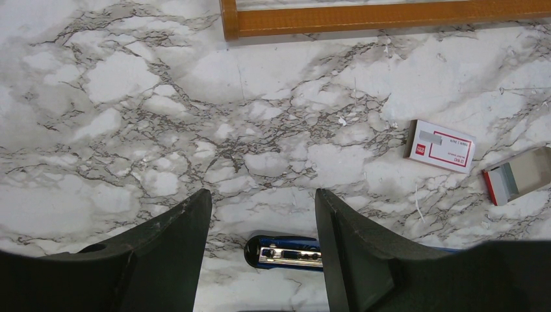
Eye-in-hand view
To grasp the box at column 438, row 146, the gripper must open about 3.9cm.
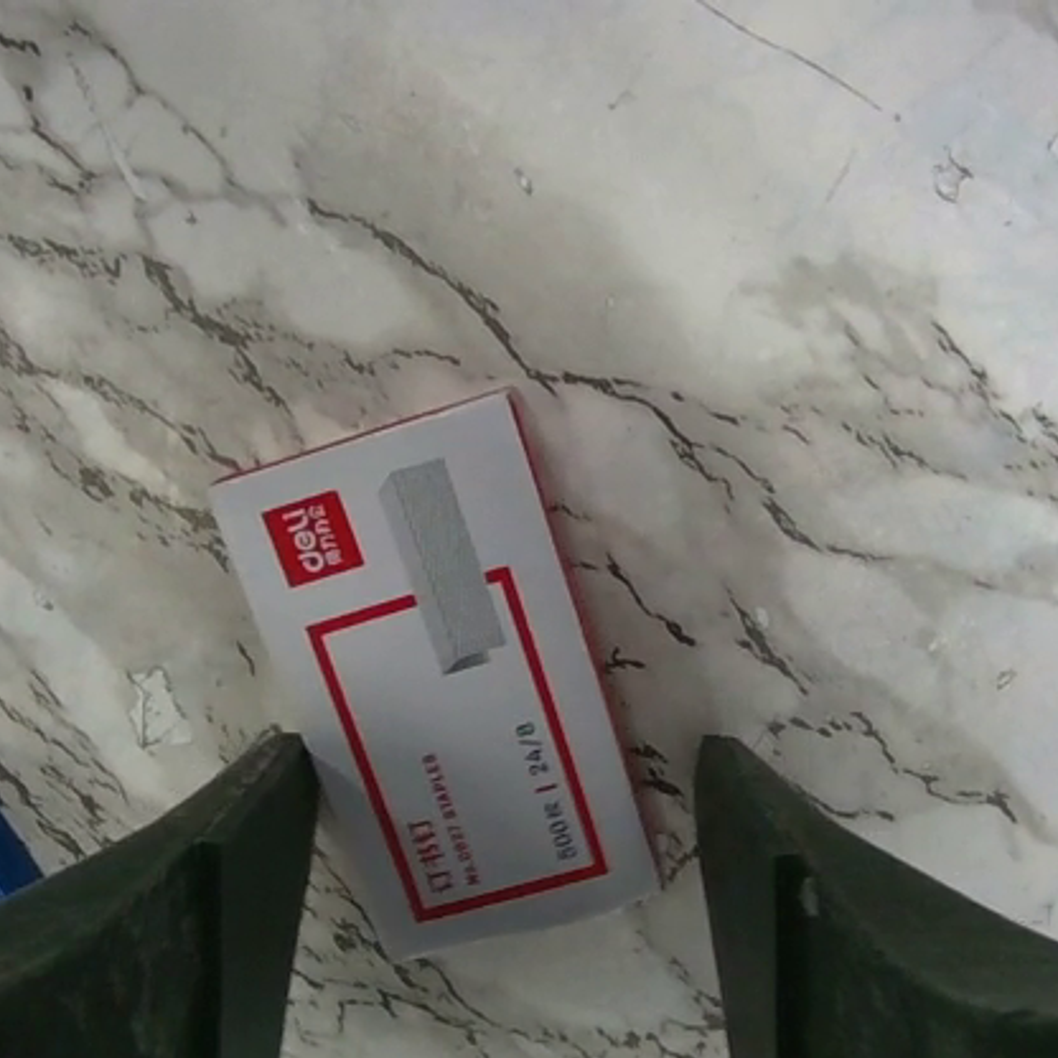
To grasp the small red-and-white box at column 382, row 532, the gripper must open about 3.8cm.
